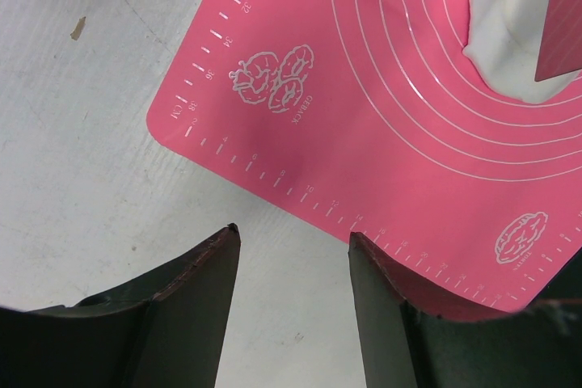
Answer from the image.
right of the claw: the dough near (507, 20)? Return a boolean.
true
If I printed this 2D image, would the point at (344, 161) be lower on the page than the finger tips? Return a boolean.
false
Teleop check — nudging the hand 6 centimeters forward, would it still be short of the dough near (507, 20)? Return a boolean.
true
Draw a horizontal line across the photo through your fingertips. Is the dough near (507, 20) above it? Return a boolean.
true
